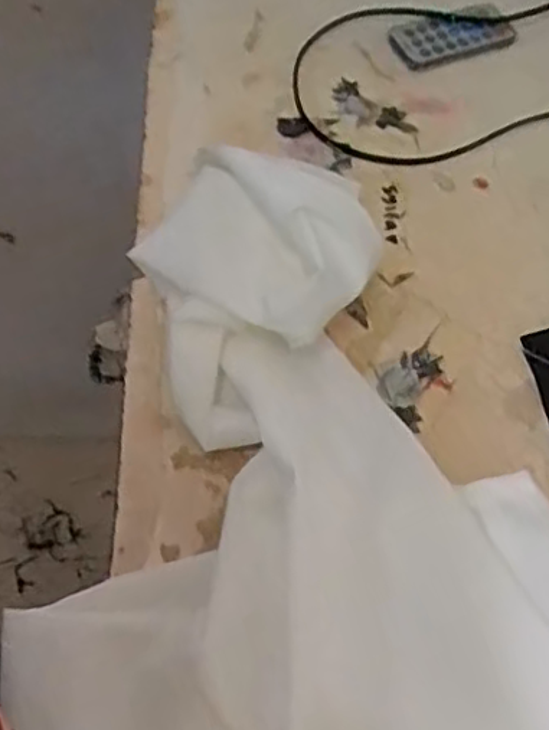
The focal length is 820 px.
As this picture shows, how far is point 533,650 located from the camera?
1.099 ft

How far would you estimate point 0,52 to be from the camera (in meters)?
0.656

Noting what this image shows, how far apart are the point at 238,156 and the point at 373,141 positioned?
135mm

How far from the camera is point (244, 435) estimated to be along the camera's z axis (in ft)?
1.293

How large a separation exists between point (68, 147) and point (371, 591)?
58.9 cm

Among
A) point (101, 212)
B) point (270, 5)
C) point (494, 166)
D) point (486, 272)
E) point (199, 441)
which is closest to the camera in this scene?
point (199, 441)

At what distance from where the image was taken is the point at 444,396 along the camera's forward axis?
42.2cm

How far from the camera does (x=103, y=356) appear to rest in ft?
1.525

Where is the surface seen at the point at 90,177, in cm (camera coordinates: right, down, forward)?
(-18.4, -18.6, 82.8)

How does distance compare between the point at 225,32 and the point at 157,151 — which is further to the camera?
the point at 225,32

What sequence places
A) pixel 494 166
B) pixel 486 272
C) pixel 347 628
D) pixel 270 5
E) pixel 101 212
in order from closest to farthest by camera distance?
pixel 347 628, pixel 486 272, pixel 494 166, pixel 270 5, pixel 101 212

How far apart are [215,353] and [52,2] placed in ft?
1.163

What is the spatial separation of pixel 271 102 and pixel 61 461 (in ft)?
2.634

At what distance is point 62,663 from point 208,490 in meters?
0.103

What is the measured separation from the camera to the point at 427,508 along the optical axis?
1.179 feet

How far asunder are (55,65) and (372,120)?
307 mm

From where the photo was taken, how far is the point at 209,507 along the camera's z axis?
38.5 cm

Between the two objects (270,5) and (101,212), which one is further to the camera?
(101,212)

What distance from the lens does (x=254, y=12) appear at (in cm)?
55.2

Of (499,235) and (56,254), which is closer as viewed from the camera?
(499,235)

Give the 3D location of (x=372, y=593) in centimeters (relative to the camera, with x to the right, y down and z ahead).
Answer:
(4.1, 9.5, 33.5)

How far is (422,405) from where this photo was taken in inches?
16.50

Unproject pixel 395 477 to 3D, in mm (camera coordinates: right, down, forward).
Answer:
(54, 50, 362)
